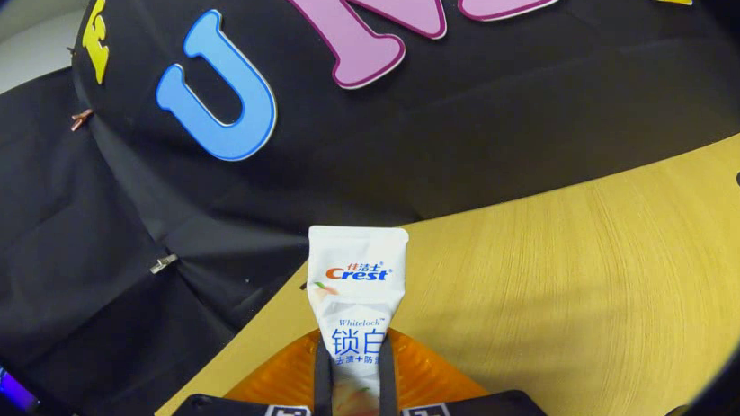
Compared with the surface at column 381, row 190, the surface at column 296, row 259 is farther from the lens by 22 centimetres.
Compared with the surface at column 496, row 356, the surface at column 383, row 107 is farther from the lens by 18 centimetres.
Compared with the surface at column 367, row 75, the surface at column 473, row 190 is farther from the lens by 11 centimetres.
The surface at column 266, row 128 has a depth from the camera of 51 centimetres.
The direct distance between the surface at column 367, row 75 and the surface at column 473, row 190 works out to 29 centimetres.
